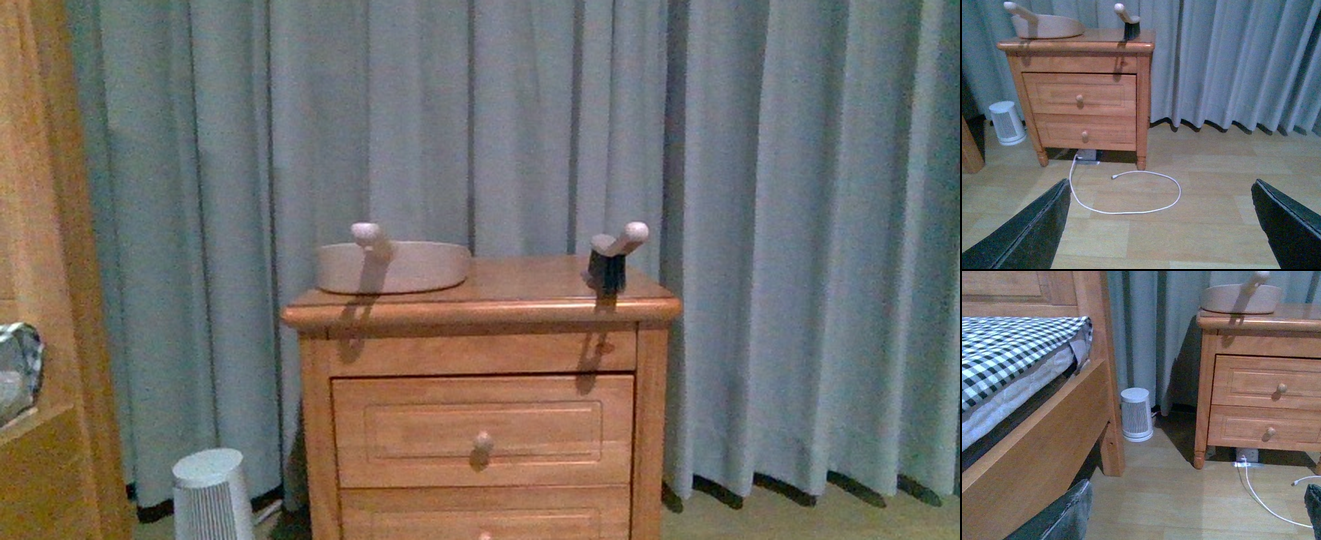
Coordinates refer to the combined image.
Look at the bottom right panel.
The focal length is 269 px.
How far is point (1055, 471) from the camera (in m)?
0.42
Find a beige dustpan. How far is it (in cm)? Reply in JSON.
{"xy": [1241, 297], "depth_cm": 66.5}
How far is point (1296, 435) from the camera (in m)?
0.86
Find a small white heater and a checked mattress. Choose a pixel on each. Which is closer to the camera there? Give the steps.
Small white heater: pixel (1136, 413), depth ~ 105.3 cm
Checked mattress: pixel (1007, 351), depth ~ 36.9 cm
Compare the depths: 36.9 < 105.3
Closer to the camera: checked mattress
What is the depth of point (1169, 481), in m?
0.90
